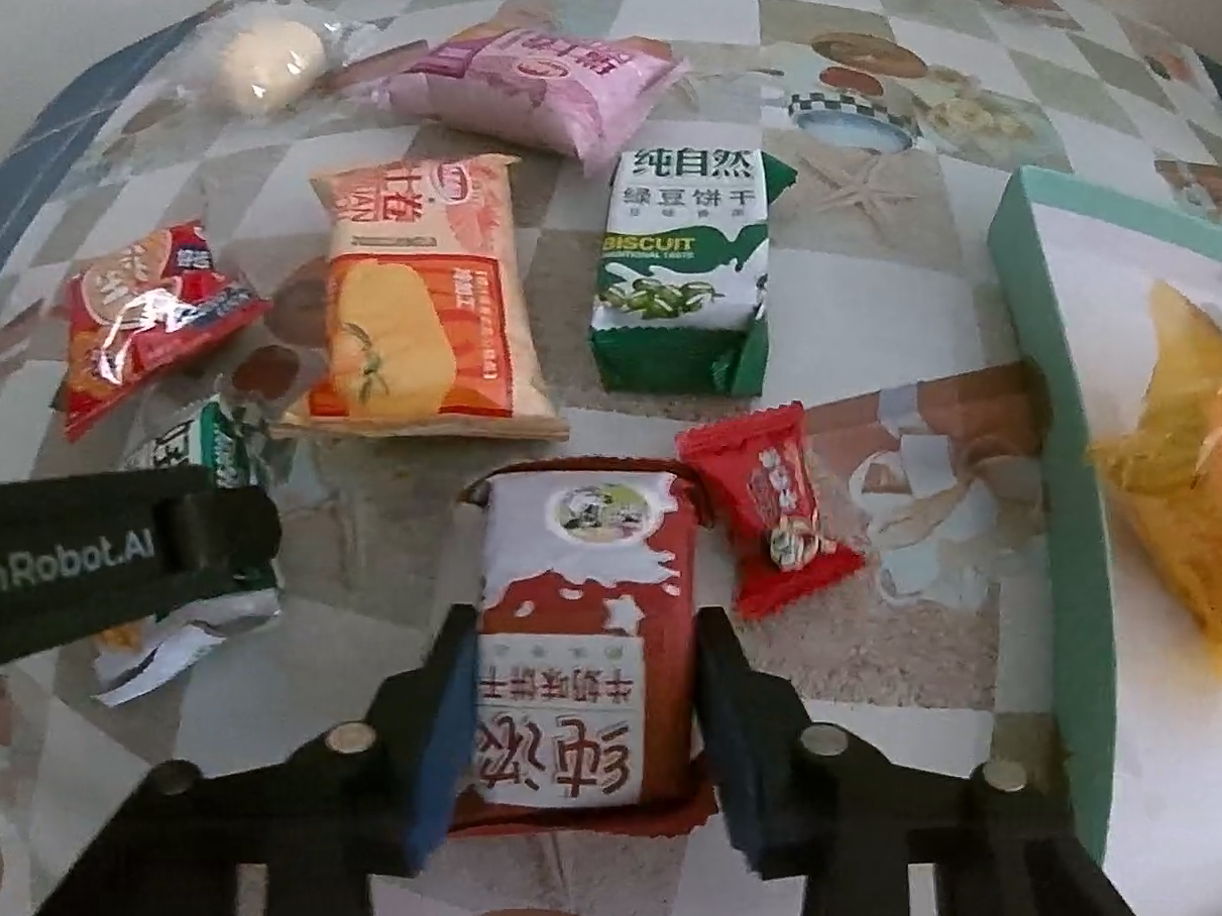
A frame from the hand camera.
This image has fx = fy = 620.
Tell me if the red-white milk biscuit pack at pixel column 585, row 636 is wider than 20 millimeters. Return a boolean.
True

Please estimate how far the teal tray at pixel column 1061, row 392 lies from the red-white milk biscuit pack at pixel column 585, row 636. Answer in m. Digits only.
0.124

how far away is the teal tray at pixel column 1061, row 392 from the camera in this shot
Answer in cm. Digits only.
11.5

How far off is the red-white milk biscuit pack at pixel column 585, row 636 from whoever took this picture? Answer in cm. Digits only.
10.6

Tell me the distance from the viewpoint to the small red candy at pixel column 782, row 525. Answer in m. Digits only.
0.121

